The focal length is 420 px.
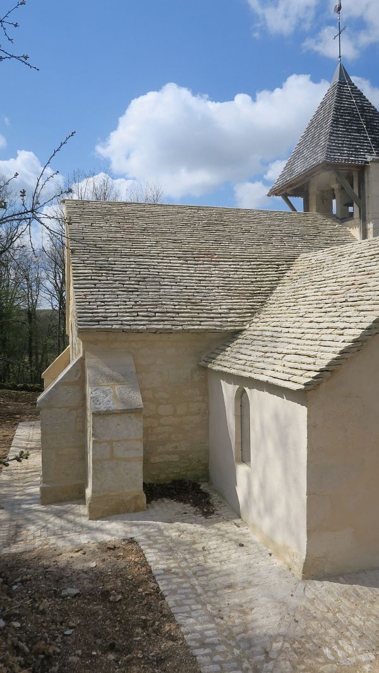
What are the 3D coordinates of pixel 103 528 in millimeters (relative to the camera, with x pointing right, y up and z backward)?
(-1365, -3035, -6719)

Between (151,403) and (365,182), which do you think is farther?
(365,182)

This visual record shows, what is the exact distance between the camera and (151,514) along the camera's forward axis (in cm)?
715

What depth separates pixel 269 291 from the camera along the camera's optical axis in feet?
31.6

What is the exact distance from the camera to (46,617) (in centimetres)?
446

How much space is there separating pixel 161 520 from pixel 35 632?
2.92 metres

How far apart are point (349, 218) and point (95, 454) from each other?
11.5 meters

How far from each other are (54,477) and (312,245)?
9.05 metres

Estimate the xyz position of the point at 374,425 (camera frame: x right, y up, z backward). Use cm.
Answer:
(233, -112, -536)

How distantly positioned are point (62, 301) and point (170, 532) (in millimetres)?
20786

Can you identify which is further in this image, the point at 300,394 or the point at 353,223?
the point at 353,223

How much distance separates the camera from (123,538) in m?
6.34

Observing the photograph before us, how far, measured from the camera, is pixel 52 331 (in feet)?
86.8

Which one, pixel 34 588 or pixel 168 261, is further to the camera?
pixel 168 261

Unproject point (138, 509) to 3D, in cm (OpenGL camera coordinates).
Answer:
(-87, -296, -724)

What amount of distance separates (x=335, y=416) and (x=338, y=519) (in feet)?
4.16

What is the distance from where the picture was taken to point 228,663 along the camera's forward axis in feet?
13.0

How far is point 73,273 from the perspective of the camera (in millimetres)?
8930

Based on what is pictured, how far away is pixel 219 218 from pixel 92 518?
9.17m

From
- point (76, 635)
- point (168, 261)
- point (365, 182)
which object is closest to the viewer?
point (76, 635)

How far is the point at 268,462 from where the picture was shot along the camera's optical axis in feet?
19.9

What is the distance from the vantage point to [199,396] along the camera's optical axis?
28.2 ft

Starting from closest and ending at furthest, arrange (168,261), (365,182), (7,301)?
(168,261) → (365,182) → (7,301)
